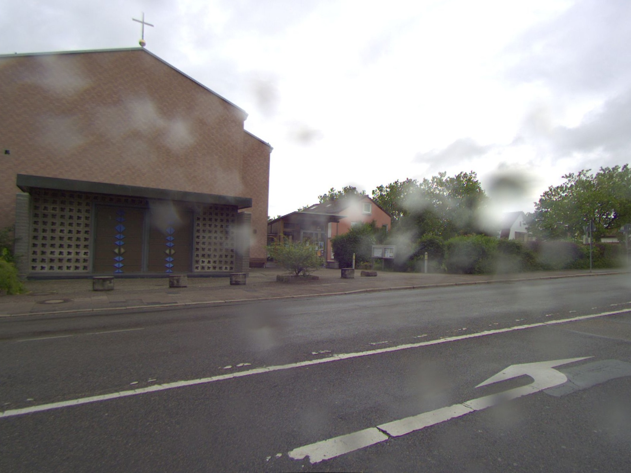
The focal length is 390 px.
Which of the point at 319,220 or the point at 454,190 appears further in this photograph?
the point at 454,190

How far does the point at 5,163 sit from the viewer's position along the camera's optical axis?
62.2 ft

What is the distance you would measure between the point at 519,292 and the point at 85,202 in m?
17.7

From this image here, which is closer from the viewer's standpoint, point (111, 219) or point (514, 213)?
point (111, 219)

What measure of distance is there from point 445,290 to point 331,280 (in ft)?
15.2

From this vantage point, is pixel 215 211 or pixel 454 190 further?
pixel 454 190

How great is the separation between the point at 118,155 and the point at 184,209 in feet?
17.3

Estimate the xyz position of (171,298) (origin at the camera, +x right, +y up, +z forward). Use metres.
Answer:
(-4.01, -1.66, 10.95)

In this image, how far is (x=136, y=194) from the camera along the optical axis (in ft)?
60.2

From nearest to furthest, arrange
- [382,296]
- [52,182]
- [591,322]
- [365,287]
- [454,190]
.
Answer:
[591,322]
[382,296]
[365,287]
[52,182]
[454,190]

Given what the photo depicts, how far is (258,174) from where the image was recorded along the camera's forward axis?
28457mm

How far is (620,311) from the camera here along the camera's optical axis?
8.18m

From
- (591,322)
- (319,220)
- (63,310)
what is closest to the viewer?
(591,322)

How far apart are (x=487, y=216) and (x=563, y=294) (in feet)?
122

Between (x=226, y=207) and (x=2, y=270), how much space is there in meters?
10.7

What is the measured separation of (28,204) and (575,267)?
29.8m

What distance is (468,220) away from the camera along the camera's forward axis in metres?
46.1

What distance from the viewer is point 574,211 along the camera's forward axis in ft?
155

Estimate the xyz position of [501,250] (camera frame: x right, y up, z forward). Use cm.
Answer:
(1112, -84, 2294)

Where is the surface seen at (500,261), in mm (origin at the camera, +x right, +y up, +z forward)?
(10735, -1398, 22175)

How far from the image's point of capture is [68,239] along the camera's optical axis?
1712cm

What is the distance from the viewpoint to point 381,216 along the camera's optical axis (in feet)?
181

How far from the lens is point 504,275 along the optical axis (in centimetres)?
1845
